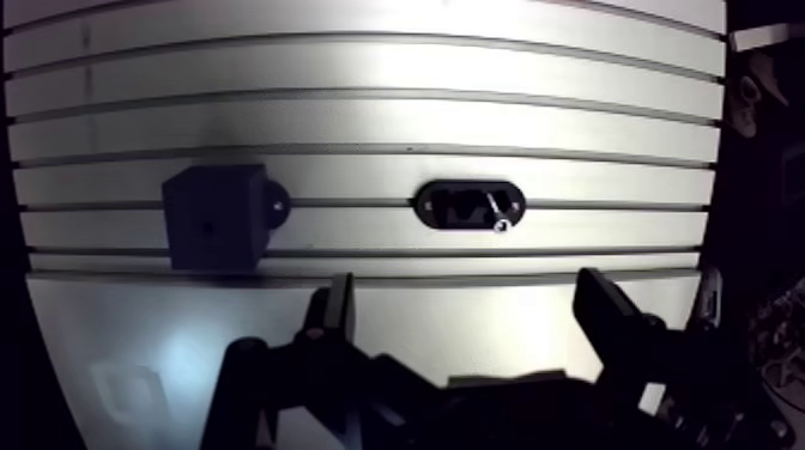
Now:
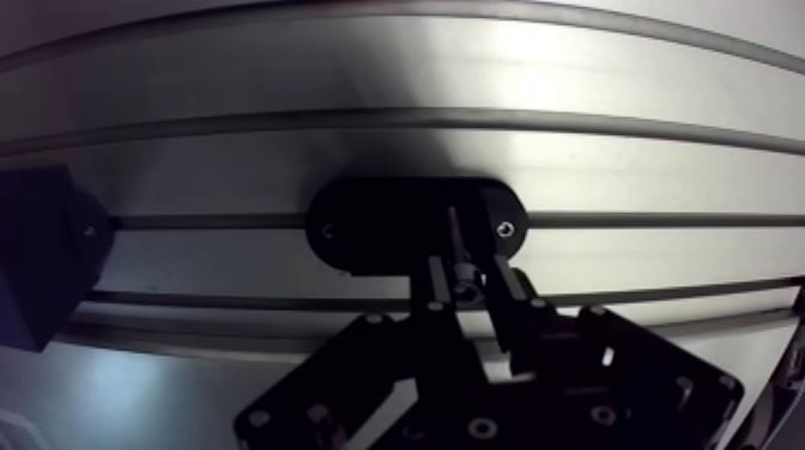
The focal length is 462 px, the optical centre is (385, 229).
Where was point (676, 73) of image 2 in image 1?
[601, 125]
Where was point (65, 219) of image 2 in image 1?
[263, 197]
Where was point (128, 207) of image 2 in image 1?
[302, 193]
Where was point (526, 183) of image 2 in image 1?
[526, 184]
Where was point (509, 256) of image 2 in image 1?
[514, 223]
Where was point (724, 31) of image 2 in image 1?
[628, 101]
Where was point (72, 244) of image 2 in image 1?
[265, 213]
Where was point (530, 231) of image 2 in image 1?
[527, 210]
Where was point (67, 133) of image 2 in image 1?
[266, 145]
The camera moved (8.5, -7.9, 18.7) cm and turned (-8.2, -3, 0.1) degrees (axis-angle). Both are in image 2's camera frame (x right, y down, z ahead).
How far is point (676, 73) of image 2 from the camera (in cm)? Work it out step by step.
Same point in image 1: (601, 125)
Lens distortion: too large to triangulate
Estimated depth ≈ 18.2 cm
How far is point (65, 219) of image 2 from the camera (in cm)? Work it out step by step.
Same point in image 1: (263, 197)
Lens distortion: too large to triangulate
Estimated depth ≈ 20.2 cm
